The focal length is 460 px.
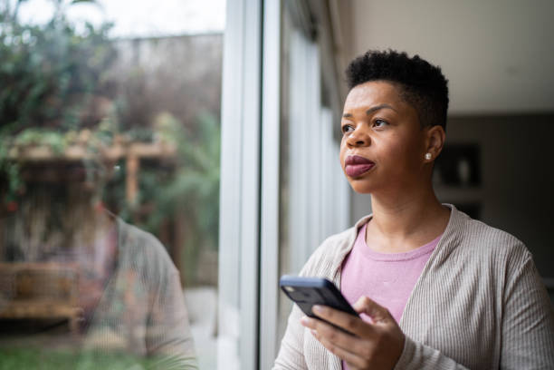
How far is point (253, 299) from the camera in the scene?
4.52 feet

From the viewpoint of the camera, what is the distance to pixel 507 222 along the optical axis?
5449 mm

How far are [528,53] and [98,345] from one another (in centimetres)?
385

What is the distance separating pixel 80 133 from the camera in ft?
1.93

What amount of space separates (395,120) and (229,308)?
0.81 m

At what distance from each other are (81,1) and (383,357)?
63 centimetres

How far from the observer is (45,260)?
1.65 feet

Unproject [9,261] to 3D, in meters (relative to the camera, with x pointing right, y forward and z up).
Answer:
(-0.27, 0.46, -0.08)

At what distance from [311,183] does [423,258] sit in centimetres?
225

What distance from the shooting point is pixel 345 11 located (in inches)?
117

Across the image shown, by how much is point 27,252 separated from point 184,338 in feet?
2.05

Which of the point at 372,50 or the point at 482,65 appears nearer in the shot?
the point at 372,50

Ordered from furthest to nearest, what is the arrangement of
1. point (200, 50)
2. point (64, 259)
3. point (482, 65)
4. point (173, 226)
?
1. point (482, 65)
2. point (200, 50)
3. point (173, 226)
4. point (64, 259)

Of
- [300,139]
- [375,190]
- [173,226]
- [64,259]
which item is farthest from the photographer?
[300,139]

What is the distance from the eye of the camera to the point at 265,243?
1454 millimetres

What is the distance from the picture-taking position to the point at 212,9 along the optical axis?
46.9 inches

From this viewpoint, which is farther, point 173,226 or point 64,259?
point 173,226

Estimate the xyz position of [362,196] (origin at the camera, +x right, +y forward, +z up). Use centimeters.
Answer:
(86, 460, -11)

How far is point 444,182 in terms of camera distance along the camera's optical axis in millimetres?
5684

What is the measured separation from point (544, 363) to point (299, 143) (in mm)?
1943

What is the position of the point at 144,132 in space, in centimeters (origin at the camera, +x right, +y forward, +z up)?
(-23, 79, 9)

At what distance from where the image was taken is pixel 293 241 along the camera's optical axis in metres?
2.35

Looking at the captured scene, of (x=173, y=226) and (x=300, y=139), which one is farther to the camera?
(x=300, y=139)
